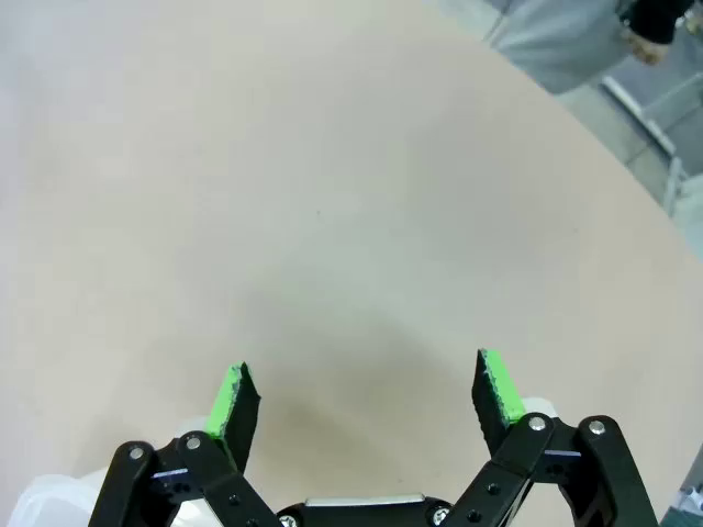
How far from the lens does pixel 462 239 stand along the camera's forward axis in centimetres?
26.2

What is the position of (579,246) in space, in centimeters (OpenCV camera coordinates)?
(17.6, -2.0, 27.4)

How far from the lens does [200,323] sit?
0.235 m

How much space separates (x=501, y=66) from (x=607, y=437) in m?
0.296

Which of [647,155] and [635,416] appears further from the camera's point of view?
[647,155]

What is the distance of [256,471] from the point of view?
0.751 feet

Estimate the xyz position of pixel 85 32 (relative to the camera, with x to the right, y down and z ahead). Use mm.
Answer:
(-230, -207, 242)

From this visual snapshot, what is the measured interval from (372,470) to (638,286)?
0.264 metres

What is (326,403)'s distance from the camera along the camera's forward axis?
24.0 cm

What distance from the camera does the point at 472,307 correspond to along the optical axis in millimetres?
259

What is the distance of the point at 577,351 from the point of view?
0.266m

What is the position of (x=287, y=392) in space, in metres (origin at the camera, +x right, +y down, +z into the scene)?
(-0.040, 0.074, 0.237)

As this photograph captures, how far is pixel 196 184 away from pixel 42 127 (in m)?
0.153

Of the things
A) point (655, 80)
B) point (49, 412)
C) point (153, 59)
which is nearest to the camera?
point (49, 412)

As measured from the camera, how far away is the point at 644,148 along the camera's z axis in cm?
132.4

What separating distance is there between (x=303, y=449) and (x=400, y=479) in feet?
0.223

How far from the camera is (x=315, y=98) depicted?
0.259 m

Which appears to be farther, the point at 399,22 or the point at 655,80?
the point at 655,80

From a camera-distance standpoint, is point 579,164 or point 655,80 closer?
point 579,164

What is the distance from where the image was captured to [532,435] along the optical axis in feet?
0.294

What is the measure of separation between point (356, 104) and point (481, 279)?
0.148 m

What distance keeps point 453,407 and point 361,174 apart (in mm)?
167

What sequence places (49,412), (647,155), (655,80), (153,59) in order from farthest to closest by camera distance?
(647,155) → (655,80) → (153,59) → (49,412)
